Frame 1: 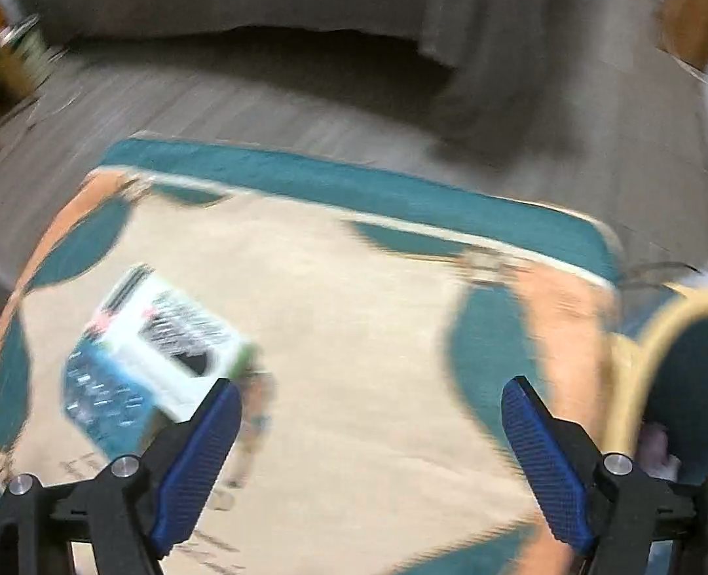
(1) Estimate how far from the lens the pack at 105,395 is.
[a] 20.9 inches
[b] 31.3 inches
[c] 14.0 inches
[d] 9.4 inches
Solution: d
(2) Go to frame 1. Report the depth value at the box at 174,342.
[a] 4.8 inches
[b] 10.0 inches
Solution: b
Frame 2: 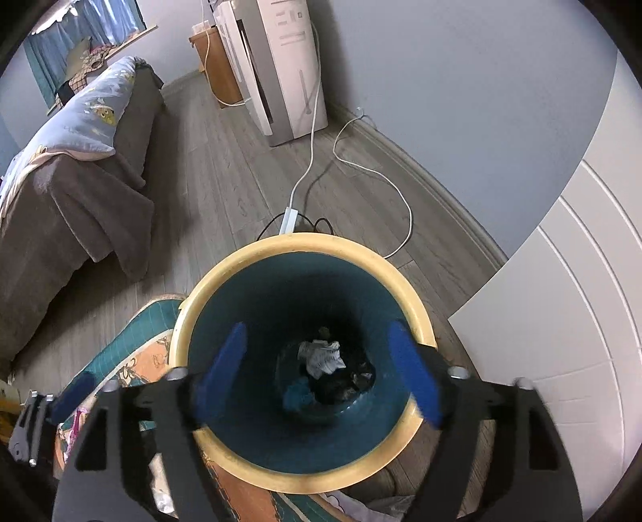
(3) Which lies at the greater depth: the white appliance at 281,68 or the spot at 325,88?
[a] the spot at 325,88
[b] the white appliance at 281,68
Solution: a
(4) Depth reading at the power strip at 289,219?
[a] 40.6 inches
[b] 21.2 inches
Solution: b
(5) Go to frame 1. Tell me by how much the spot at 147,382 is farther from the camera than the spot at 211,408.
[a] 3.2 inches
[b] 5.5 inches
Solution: b
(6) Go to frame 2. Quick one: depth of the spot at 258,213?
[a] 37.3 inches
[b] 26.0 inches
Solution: b
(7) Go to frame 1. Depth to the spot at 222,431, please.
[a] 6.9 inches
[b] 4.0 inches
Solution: b
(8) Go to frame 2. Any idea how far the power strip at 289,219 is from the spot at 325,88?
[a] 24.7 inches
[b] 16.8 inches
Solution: a
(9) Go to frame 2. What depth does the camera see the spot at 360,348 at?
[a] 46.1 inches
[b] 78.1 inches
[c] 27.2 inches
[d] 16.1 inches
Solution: d
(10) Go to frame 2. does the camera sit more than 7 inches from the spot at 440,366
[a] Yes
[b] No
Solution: b
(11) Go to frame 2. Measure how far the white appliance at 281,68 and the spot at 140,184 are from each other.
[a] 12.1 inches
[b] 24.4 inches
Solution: b
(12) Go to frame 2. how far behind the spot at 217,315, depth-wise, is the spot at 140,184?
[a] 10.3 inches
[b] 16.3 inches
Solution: b
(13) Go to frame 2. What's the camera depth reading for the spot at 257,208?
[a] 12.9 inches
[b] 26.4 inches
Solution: b
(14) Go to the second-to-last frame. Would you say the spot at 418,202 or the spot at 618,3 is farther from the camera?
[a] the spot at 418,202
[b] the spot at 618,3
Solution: b
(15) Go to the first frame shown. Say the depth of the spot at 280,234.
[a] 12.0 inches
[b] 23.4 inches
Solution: a
